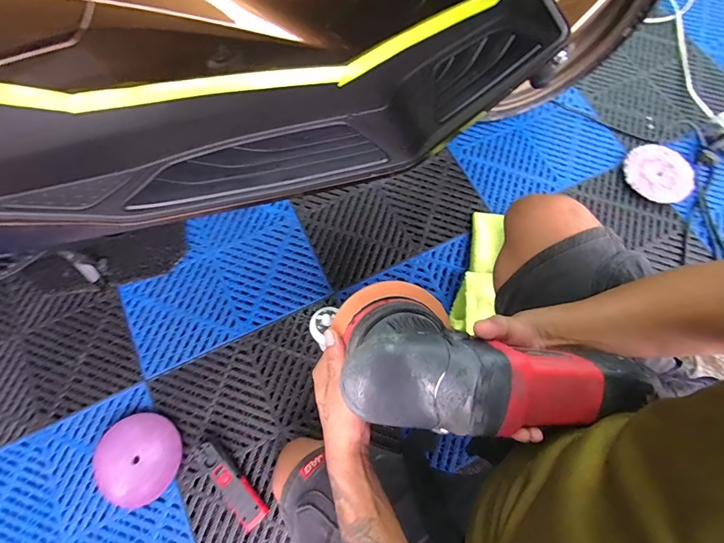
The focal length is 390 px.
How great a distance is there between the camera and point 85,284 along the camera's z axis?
0.799 meters

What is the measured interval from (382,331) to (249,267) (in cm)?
53.8

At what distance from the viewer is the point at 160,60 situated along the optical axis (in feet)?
1.662

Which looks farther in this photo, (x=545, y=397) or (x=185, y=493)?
(x=185, y=493)

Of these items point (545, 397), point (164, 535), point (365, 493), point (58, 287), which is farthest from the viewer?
point (58, 287)

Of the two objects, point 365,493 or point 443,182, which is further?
point 443,182

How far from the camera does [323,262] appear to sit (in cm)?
82.8

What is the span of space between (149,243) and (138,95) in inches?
18.12

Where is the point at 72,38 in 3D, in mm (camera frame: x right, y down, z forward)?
(-273, -220, 364)

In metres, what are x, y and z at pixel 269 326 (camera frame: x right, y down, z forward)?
(-0.187, 0.112, 0.780)

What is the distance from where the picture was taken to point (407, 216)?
871mm

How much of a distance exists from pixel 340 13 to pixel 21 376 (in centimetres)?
86.9

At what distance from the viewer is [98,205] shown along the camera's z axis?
0.495 meters

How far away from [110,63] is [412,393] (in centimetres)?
53.8

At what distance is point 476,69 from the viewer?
49.8cm

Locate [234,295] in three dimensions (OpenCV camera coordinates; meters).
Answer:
(-0.267, 0.050, 0.807)

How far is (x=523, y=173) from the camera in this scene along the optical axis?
0.921m

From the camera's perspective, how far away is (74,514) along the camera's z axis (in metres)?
0.680

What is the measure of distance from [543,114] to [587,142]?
0.413 ft

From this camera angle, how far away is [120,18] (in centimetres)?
37.6

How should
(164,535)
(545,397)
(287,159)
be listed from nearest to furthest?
(545,397), (287,159), (164,535)

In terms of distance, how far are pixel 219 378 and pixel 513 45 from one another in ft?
2.376

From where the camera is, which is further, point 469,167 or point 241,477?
point 469,167
